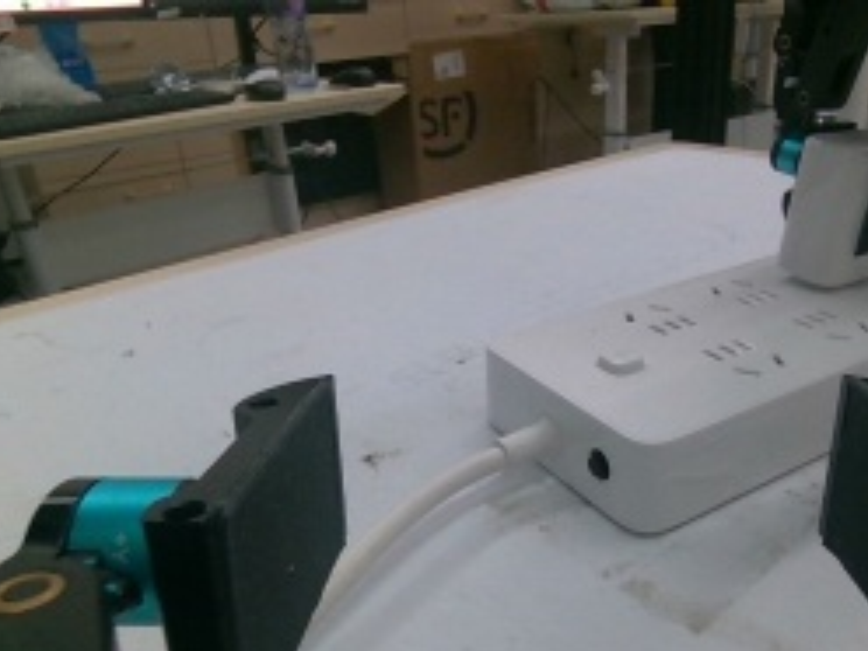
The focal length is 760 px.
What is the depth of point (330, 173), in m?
2.763
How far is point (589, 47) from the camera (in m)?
2.772
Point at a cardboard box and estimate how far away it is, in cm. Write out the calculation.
Pixel: (460, 134)
Edge pixels: (379, 125), (533, 112)
Span in pixels = sqrt((533 - 379)^2 + (125 - 112)^2) = 155 px
Actual span: about 58.9 cm
Distance = focal length * actual span / span in pixels = 760 * 58.9 / 155 = 288.8 cm
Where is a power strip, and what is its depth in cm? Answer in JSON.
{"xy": [680, 379], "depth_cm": 22.1}
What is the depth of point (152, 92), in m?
1.509
